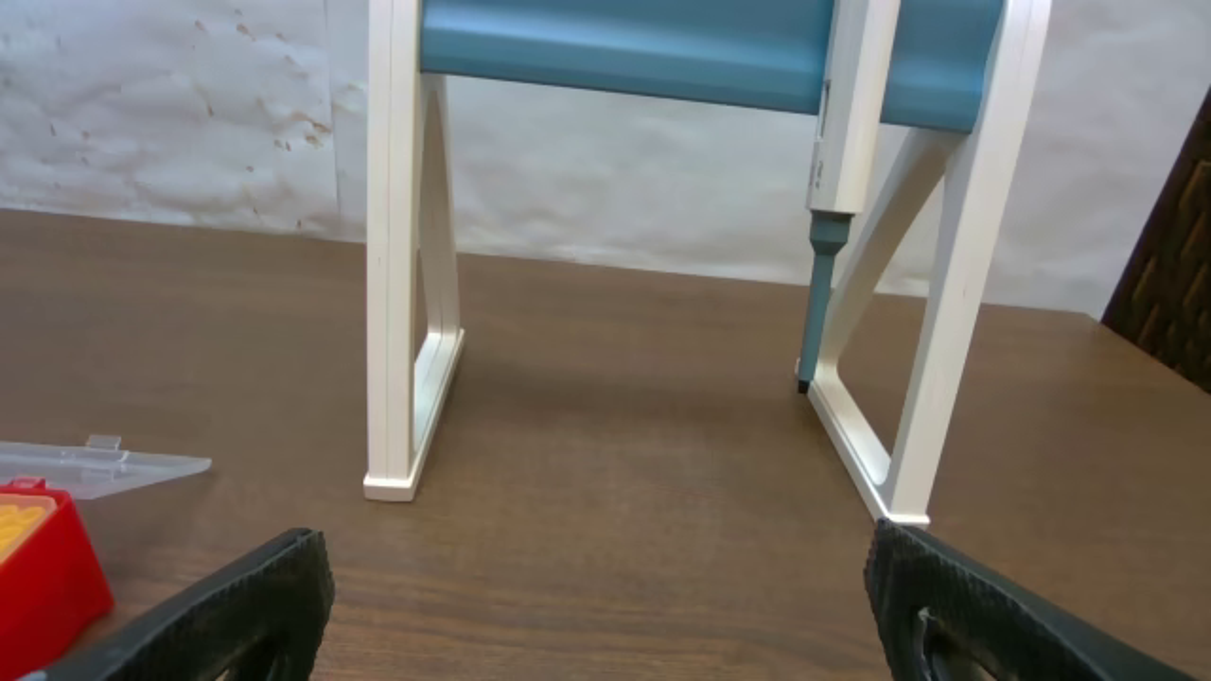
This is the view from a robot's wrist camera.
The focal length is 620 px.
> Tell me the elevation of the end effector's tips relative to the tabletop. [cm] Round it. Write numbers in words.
eighteen centimetres
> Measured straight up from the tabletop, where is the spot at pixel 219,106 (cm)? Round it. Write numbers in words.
twelve centimetres
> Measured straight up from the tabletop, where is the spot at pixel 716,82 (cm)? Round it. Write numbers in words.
twenty-two centimetres
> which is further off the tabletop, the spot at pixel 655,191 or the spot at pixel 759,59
the spot at pixel 759,59
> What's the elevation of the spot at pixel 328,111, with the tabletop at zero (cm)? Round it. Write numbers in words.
twelve centimetres
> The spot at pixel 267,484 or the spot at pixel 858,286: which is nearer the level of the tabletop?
the spot at pixel 267,484
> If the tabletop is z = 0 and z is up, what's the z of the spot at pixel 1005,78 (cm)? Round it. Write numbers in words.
twenty-four centimetres
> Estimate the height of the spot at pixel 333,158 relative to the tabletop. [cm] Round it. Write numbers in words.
eight centimetres
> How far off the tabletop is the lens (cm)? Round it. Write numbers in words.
twenty-six centimetres
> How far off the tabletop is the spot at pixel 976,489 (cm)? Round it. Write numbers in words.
zero centimetres
